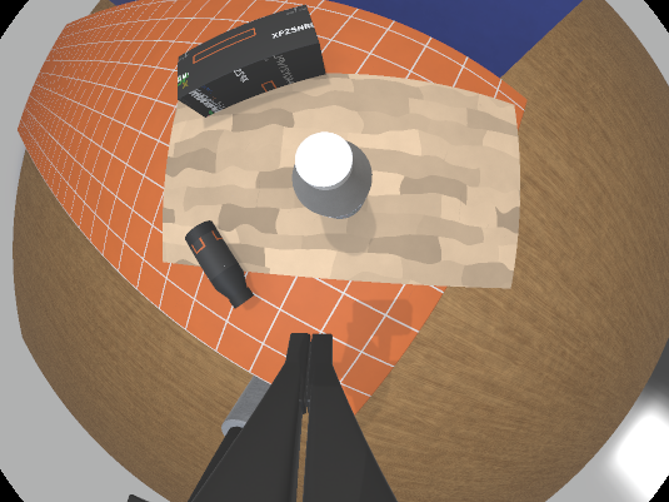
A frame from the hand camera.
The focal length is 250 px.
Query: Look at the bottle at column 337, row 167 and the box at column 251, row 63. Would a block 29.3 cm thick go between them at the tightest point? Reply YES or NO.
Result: NO
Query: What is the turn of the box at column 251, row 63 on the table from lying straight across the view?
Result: about 14 degrees
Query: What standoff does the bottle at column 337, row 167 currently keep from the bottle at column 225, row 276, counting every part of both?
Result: about 11.7 cm
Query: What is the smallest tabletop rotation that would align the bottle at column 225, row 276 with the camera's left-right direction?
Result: about 55 degrees
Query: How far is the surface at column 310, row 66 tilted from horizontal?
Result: about 90 degrees
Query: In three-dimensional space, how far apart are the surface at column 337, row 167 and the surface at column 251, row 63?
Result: about 20.4 cm
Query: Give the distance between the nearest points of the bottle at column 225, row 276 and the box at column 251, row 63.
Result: about 15.2 cm
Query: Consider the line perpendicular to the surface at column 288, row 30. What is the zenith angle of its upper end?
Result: about 0 degrees
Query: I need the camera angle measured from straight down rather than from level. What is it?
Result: about 8 degrees
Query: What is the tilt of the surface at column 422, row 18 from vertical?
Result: about 0 degrees
